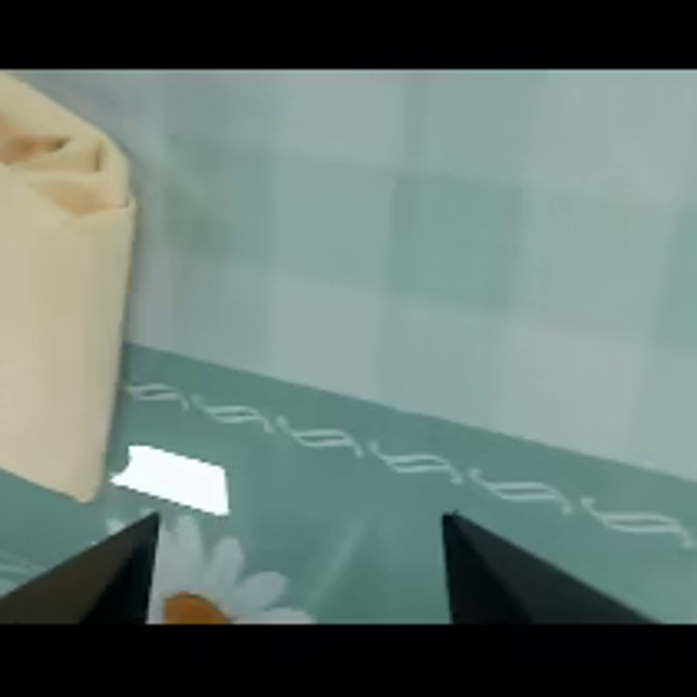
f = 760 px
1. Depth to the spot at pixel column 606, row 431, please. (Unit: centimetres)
24.5 centimetres
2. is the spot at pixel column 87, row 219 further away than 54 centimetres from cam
No
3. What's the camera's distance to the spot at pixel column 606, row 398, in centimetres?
24.2 centimetres
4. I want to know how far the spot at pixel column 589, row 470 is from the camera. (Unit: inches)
9.9 inches
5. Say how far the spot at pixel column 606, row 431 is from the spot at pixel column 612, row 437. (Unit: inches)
0.1 inches
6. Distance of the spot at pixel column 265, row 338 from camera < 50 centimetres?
Yes
